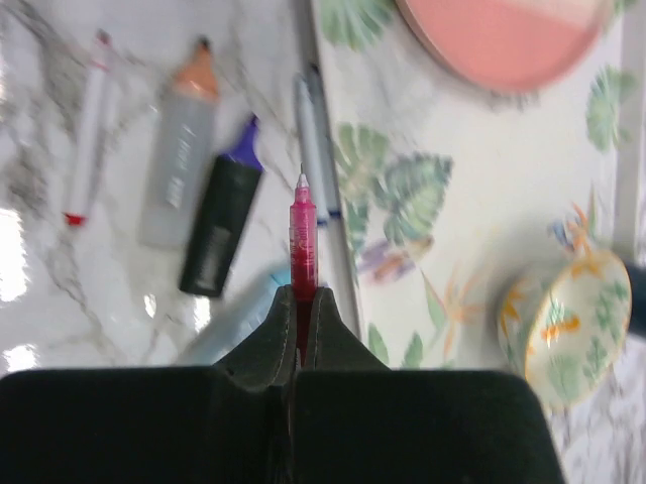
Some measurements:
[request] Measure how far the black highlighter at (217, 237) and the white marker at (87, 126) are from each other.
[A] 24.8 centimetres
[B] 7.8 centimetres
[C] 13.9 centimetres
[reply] B
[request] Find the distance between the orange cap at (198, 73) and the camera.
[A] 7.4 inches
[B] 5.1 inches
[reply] A
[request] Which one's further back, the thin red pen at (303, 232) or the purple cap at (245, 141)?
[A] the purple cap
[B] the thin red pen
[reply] A
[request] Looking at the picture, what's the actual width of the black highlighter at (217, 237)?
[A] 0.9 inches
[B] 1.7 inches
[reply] A
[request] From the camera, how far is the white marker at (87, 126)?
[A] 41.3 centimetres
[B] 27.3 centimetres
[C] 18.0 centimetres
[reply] C
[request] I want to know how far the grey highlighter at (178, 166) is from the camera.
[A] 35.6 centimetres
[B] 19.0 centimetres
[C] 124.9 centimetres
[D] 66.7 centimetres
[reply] B
